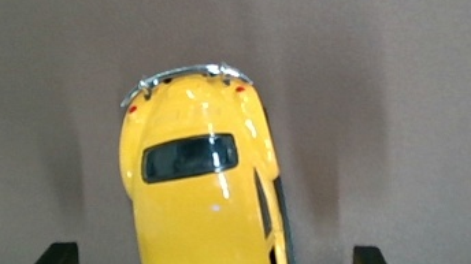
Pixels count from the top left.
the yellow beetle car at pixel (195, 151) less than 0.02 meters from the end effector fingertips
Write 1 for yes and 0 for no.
0
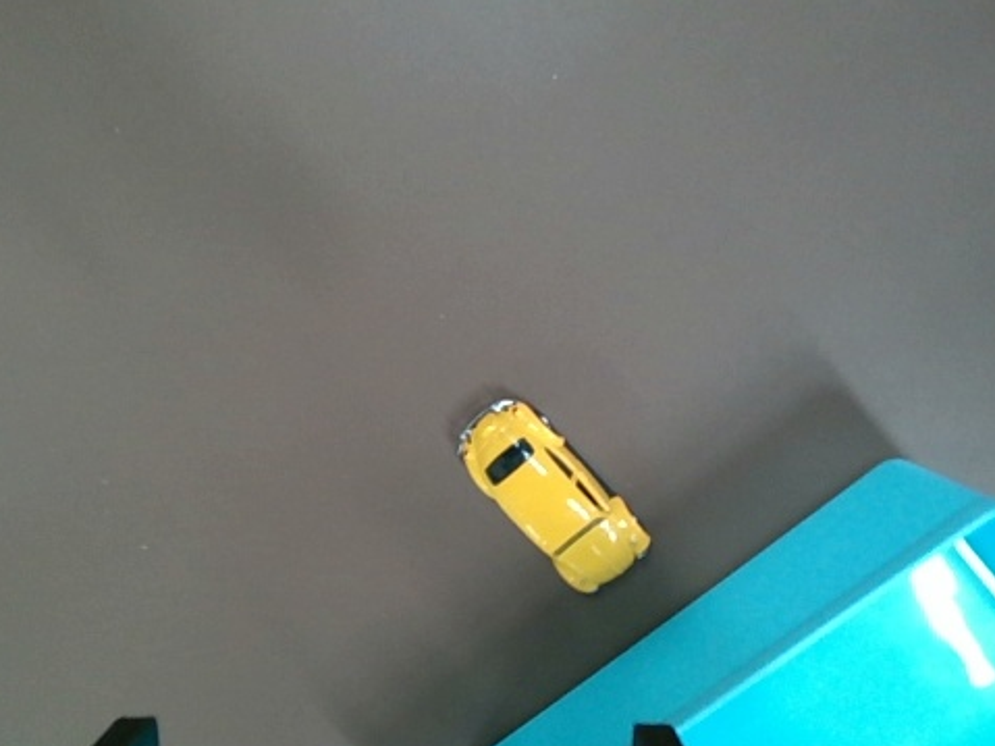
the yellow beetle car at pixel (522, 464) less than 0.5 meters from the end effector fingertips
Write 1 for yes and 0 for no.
1
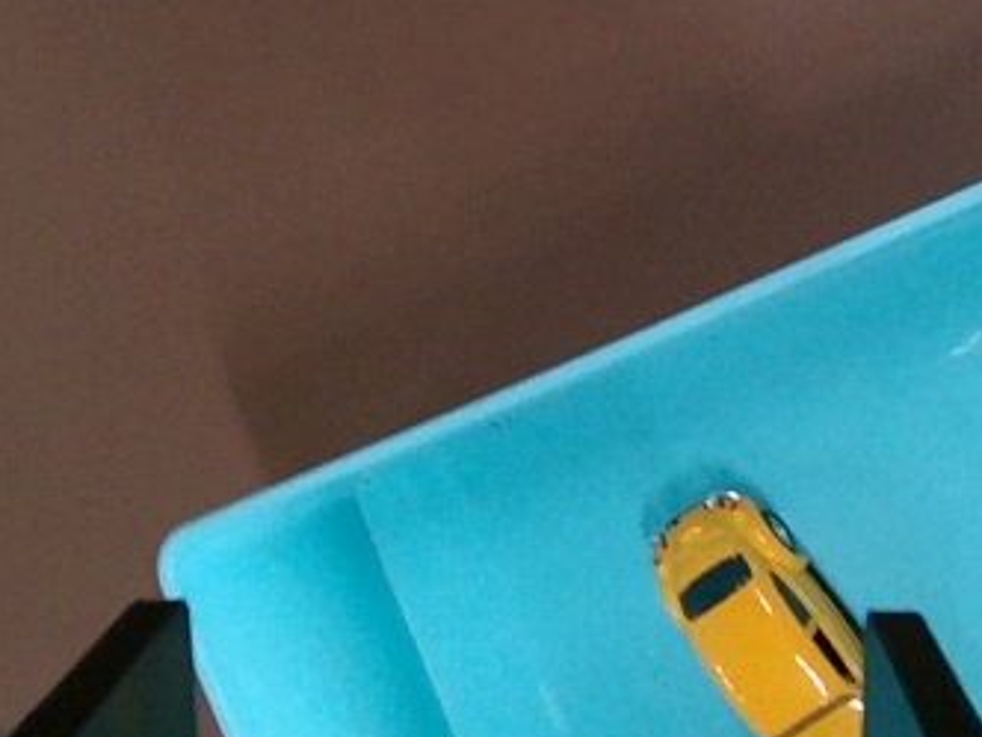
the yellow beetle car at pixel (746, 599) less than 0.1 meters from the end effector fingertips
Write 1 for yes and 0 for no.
0
